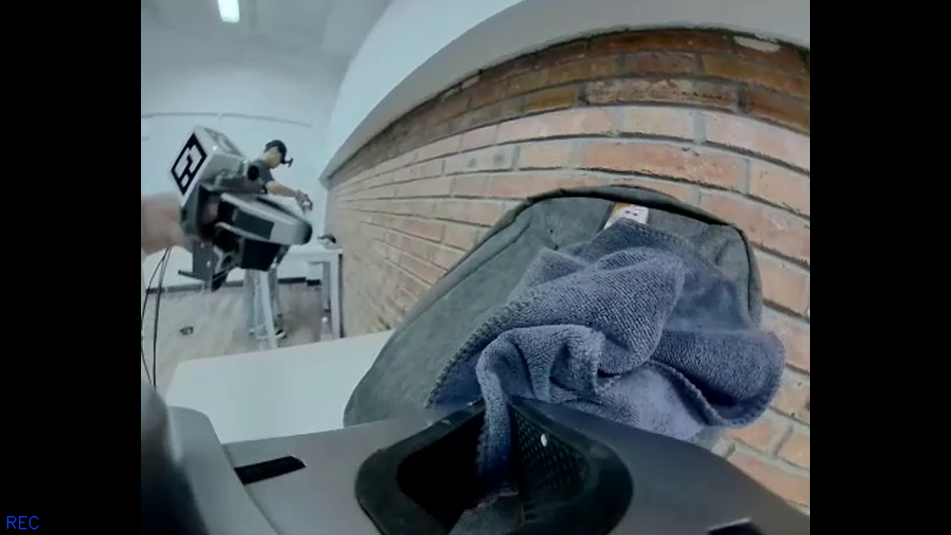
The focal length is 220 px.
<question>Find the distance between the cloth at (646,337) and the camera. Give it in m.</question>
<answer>Estimated at 0.09 meters.</answer>
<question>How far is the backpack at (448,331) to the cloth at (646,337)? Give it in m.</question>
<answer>Looks like 0.14 meters.</answer>
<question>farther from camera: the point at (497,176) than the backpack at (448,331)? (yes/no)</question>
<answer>yes</answer>
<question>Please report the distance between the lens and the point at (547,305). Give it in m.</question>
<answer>About 0.10 meters.</answer>
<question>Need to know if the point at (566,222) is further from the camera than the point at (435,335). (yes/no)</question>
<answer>yes</answer>
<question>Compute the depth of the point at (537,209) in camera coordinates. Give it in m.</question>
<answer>The camera is 0.28 meters from the point at (537,209).</answer>
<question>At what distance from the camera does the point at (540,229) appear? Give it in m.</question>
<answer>Somewhere near 0.25 meters.</answer>
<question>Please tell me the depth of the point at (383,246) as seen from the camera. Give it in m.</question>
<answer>About 0.87 meters.</answer>
